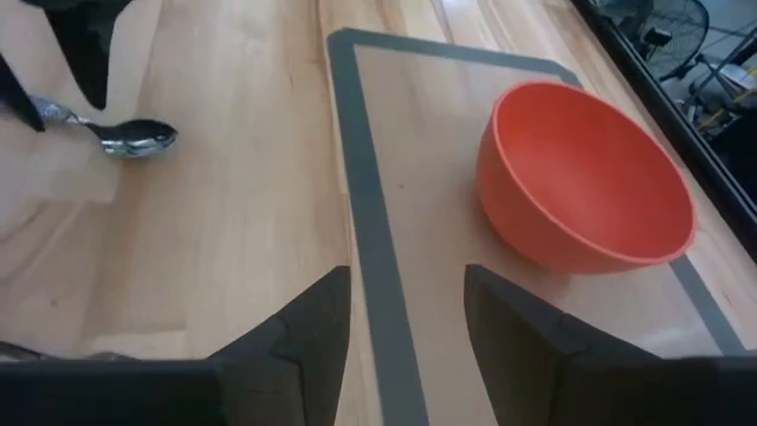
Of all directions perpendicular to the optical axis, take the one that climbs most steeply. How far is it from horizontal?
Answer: ~36 degrees
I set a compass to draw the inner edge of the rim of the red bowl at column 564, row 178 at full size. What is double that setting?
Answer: ~14.1 cm
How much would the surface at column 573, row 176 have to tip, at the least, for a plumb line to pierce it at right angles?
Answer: ~52 degrees
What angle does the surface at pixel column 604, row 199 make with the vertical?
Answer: ~30 degrees
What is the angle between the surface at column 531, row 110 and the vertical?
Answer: ~19 degrees
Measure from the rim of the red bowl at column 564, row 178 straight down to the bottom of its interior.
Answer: ~6.8 cm
